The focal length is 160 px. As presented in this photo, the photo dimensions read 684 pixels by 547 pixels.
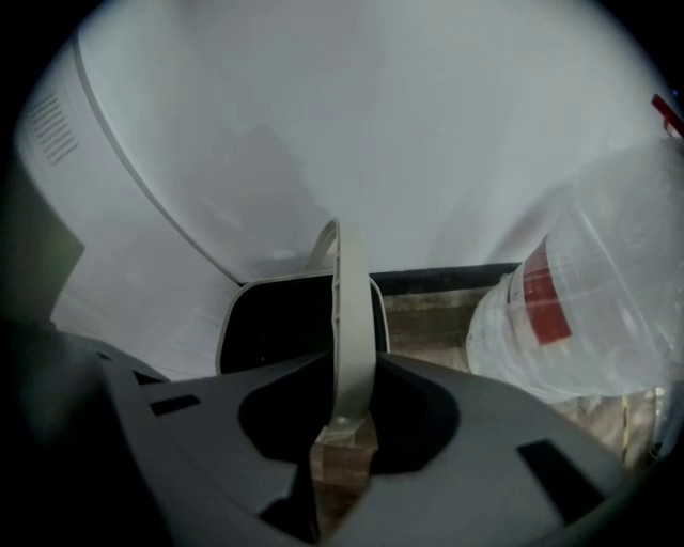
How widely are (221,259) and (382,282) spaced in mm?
369

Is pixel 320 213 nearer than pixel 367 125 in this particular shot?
No

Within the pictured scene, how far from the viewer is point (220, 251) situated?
0.291m

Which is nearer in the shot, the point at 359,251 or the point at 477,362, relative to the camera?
the point at 359,251

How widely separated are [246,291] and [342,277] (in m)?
0.246

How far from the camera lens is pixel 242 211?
8.41 inches

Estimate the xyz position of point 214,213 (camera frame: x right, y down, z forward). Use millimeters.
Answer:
(-216, -99, 213)

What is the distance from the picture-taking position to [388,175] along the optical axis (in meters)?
0.168

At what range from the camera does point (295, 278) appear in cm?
25.8

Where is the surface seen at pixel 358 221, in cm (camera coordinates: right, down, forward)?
(1.9, -7.4, 22.7)

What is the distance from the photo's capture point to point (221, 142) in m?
0.130

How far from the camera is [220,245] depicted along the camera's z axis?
0.276 metres

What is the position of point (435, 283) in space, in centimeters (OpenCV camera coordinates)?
(21.1, 2.5, 34.7)

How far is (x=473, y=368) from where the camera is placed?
236mm

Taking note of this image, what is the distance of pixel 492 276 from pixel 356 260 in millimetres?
396

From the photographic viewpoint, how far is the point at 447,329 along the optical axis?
332mm

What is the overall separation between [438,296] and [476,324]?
0.120 metres

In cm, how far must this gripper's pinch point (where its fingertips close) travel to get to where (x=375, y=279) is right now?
25.2

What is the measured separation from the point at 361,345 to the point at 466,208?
0.234 m

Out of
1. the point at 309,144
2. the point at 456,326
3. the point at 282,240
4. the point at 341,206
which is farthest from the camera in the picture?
the point at 456,326

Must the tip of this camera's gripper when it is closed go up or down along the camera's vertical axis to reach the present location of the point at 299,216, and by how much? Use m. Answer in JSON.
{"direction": "up", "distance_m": 0.136}

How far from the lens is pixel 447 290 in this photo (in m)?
0.366

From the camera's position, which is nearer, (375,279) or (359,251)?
(359,251)

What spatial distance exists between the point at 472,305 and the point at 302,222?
42.8cm

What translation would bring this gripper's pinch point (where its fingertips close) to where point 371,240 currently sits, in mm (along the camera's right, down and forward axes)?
(50, -105, 151)

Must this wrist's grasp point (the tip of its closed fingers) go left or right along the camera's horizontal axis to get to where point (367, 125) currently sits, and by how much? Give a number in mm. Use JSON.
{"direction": "right", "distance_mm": 28}

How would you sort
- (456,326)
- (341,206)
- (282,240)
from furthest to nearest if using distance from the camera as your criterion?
1. (456,326)
2. (282,240)
3. (341,206)
